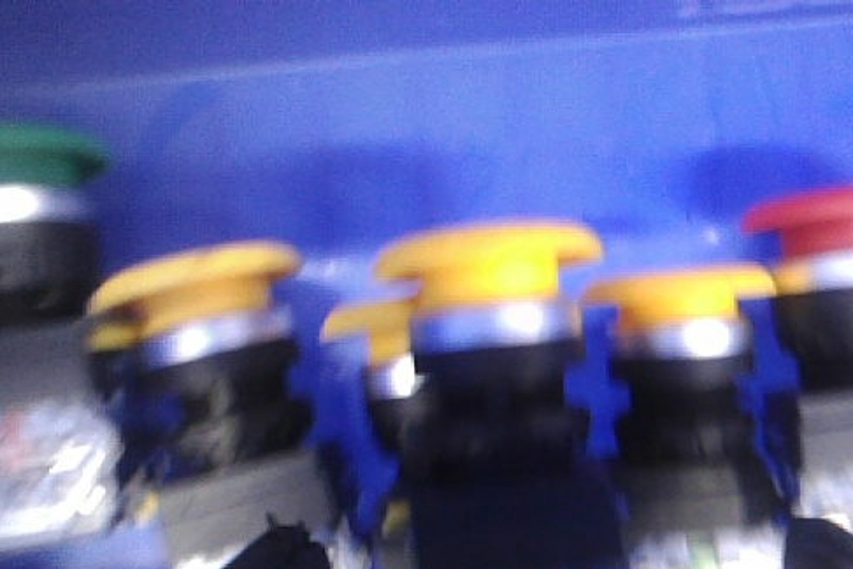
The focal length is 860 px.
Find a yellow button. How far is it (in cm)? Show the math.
Location: (483, 262)
Opposite edges: (380, 276), (603, 250)
Size in the image = √((603 − 380)² + (276 − 250)²) = 225 px
Real size ≈ 3.6 cm
Distance from the camera = focal length × real size ÷ size in the image = 860 × 3.6 ÷ 225 = 13.8 cm
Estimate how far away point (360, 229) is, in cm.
18.9
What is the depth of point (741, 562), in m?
0.16
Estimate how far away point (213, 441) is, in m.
0.16
